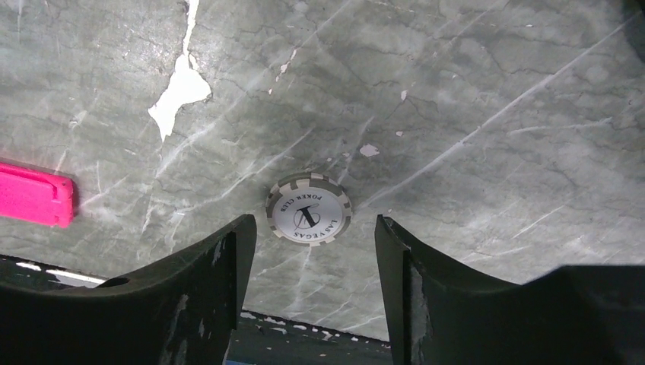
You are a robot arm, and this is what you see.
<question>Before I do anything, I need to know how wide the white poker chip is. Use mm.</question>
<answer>~40 mm</answer>
